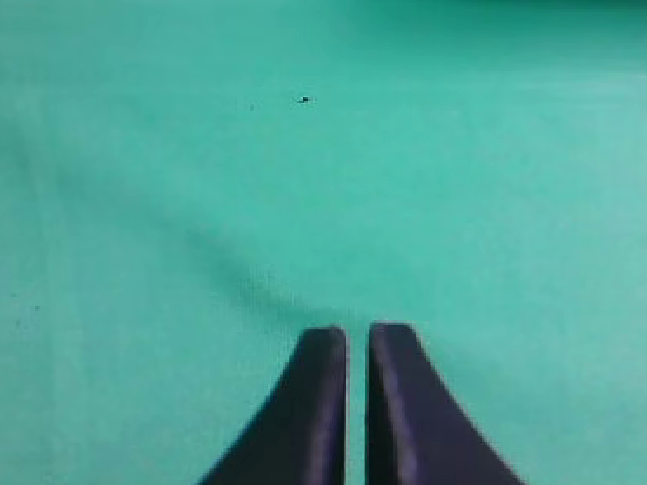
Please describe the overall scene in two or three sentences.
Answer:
A green-teal surface fills nearly the whole view, with a few small dark specks or marks on it and a darker area along the upper right edge. Two dark gripper fingers extend upward from the bottom of the photo, with a narrow gap between them. No distinct object is plainly visible on the surface.
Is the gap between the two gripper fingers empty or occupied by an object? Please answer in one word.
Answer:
Empty
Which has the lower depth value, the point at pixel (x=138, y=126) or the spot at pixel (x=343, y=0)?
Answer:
point at pixel (x=138, y=126)
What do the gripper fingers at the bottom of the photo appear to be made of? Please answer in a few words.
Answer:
Possibly dark plastic or rubber
